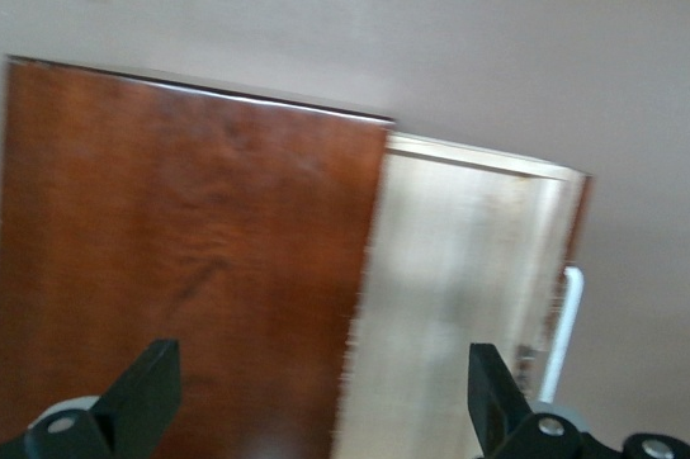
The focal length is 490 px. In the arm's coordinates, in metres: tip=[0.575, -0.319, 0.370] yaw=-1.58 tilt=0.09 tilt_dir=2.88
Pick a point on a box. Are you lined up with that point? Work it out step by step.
Box: at (189, 264)
Going straight down, the gripper lands at: (346, 217)
Error right in the picture ≈ -0.110 m
Error up in the picture ≈ -0.032 m
Picture right, in the arm's axes = (cos(yaw), sin(yaw)) = (cos(-1.58), sin(-1.58)) = (-0.009, -1.000)
Picture up, in the arm's axes = (-sin(yaw), cos(yaw)) = (1.000, -0.009)
Move = error right * picture right + error up * picture up = -0.110 * (-0.009, -1.000) + (-0.032) * (1.000, -0.009) = (-0.031, 0.110) m
New position = tip + move = (0.575, -0.319) + (-0.031, 0.110) = (0.544, -0.209) m
Length of the move = sqrt((-0.031)^2 + 0.110^2) = 0.114 m
Lined up (within 0.02 m)? 0.114 >= 0.02, so no
